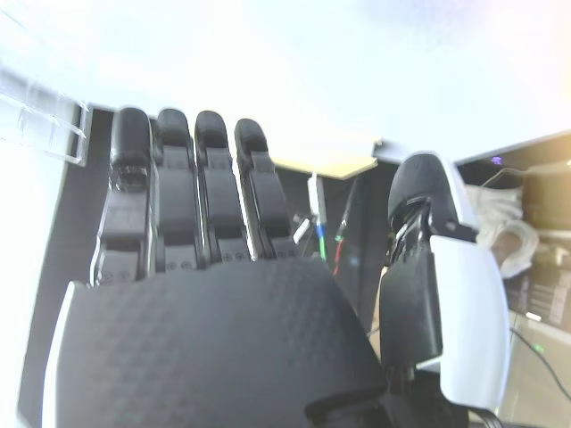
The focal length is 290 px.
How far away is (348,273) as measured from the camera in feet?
2.90

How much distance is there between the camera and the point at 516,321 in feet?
5.52

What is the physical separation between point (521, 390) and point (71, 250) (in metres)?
2.29

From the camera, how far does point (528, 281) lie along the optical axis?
1.64m

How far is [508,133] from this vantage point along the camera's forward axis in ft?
0.90

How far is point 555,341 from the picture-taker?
145.9cm

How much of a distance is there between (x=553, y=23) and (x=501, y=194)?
4.016ft

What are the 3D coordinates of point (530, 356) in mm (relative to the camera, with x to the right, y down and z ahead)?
(1411, 728, 1586)

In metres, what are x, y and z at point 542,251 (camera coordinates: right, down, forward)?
(1.484, 0.119, 1.598)

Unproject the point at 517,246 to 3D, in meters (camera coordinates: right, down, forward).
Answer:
(0.886, 0.058, 1.070)

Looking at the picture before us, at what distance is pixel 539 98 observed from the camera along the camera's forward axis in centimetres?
19.7

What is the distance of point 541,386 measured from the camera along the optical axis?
1.51m

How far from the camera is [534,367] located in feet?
5.11

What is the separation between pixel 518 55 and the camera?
0.521ft
